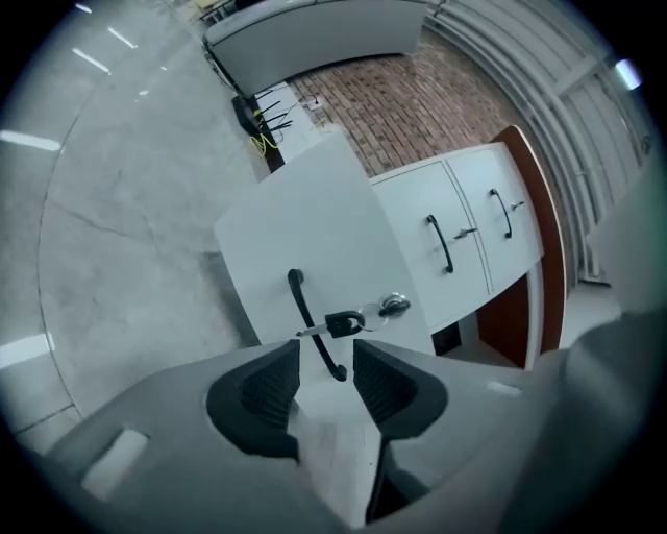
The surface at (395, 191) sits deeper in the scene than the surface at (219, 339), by 79 mm.
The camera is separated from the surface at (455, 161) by 241 mm.
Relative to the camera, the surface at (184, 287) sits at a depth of 164 mm.
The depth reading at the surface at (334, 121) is 772 mm.
